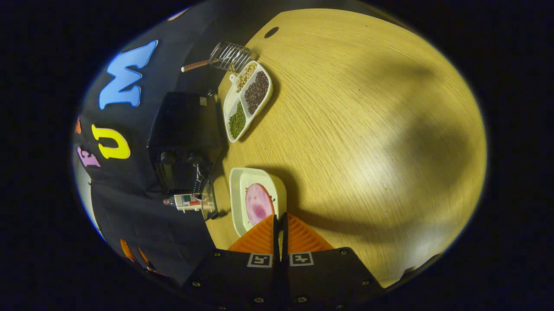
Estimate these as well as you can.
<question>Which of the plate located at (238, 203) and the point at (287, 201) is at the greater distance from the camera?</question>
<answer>the plate located at (238, 203)</answer>
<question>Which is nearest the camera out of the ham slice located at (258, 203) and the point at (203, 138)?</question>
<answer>the ham slice located at (258, 203)</answer>
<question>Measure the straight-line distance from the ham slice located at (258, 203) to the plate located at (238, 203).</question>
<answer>approx. 78 millimetres</answer>
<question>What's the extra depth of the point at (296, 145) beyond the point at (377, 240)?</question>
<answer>approx. 76 millimetres</answer>
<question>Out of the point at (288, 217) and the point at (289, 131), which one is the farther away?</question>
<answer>the point at (289, 131)</answer>
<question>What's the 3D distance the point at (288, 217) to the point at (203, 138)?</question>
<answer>approx. 257 millimetres</answer>
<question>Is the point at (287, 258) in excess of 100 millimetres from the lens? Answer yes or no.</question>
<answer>no</answer>
